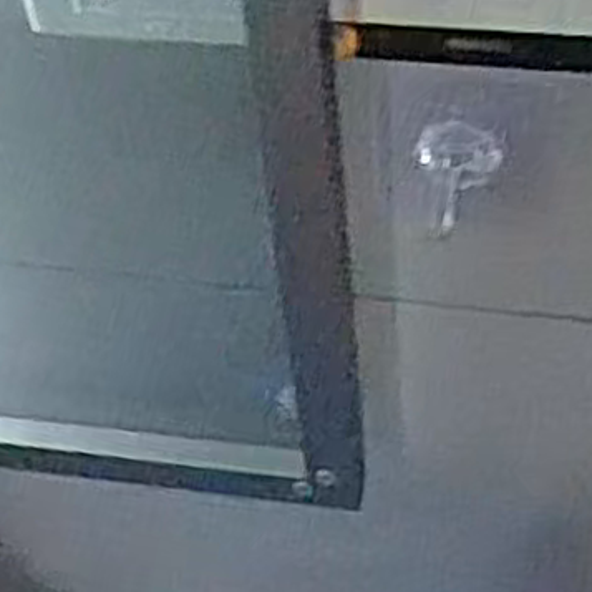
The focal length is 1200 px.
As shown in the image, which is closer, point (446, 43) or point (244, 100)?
point (446, 43)

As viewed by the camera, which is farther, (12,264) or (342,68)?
(12,264)

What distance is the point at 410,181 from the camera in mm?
371

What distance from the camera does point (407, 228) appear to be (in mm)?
387

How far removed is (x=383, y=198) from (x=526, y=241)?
47 millimetres

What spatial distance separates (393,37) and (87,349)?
201 mm

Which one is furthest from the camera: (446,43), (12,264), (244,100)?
(12,264)

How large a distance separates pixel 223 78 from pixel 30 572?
365 mm

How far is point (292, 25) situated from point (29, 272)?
0.174m

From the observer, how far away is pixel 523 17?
30.3 cm

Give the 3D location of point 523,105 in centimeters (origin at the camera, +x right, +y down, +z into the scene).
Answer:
(6.2, -5.2, 32.9)

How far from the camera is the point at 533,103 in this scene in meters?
0.328

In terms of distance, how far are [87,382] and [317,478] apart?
0.323 feet

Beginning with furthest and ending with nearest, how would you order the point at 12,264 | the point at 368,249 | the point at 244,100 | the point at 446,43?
the point at 12,264 > the point at 368,249 > the point at 244,100 > the point at 446,43

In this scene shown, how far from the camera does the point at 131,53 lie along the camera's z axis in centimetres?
35.0

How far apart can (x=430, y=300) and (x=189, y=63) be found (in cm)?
12.1

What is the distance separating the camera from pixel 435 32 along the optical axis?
0.313 metres

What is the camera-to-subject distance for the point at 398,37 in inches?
12.46

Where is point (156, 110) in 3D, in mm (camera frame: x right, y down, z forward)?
(-43, -57, 371)

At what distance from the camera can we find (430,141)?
0.354 m

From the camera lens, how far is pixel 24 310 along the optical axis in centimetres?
45.9

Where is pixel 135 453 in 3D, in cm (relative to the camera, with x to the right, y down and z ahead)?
(-6.1, 6.0, 45.6)
